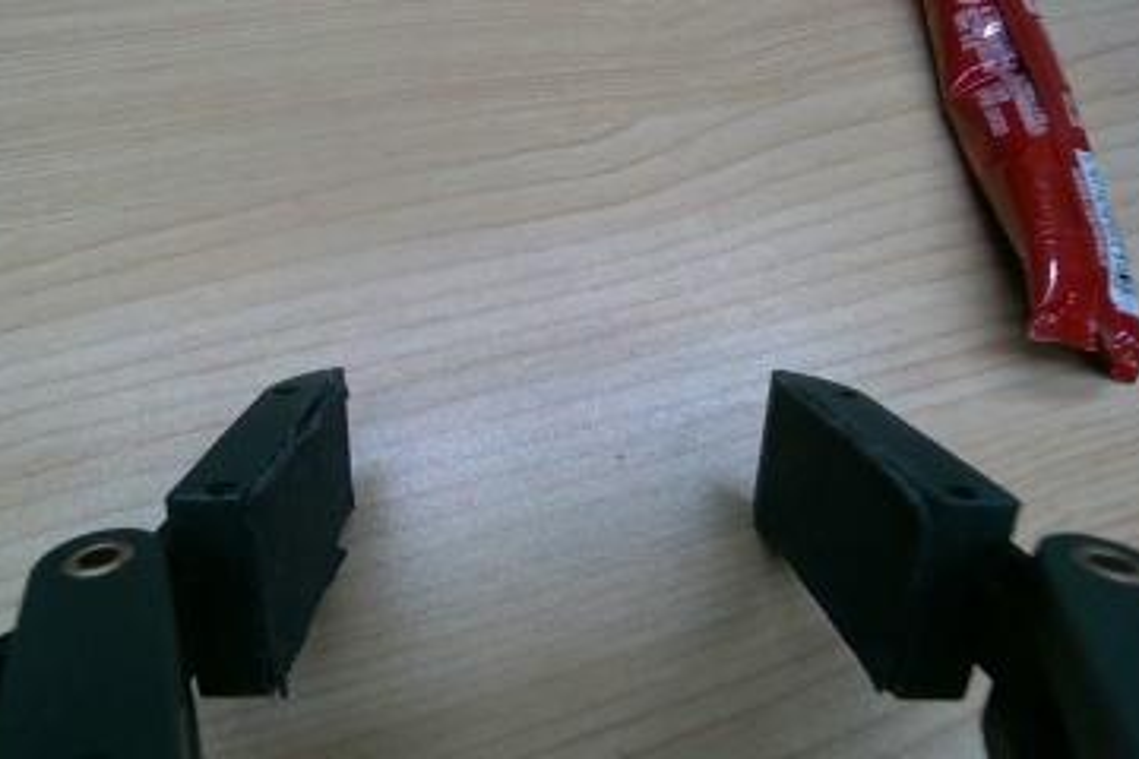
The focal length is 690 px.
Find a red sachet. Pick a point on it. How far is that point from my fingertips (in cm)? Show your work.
Where the fingertips would meet: at (553, 419), depth ≈ 11.2 cm
Red sachet: at (1036, 175), depth ≈ 13.1 cm
Forward = object depth - fingertip depth = 13.1 - 11.2 = 1.9 cm
Right of the fingertips ≈ 9.5 cm
Down from the fingertips ≈ -4.6 cm
Distance = sqrt(forward^2 + right^2 + down^2) = sqrt(1.9^2 + 9.5^2 + (-4.6)^2) = 10.7 cm
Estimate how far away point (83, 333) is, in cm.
12.1
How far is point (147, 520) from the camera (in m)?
0.103
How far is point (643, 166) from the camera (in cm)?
14.4
